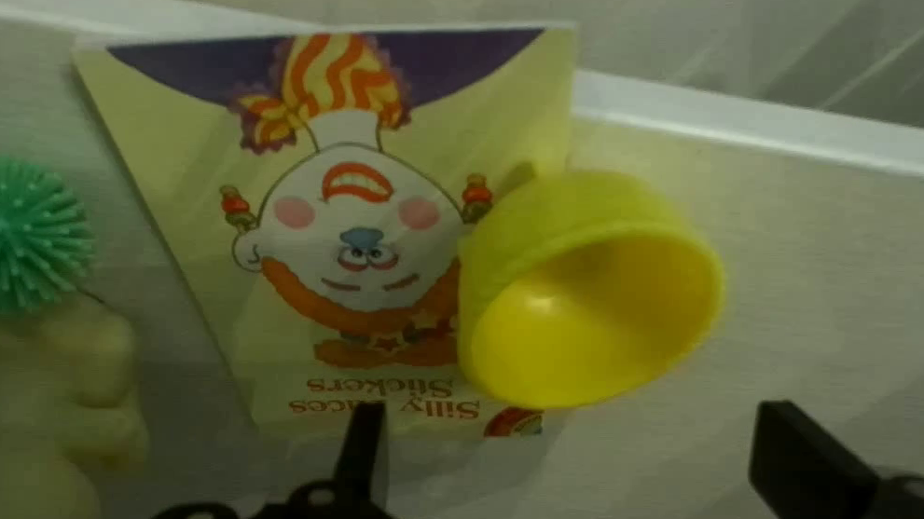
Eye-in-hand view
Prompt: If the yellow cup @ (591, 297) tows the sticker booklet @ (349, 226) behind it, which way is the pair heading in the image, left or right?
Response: right

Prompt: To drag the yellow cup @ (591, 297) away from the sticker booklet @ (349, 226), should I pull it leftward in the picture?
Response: no

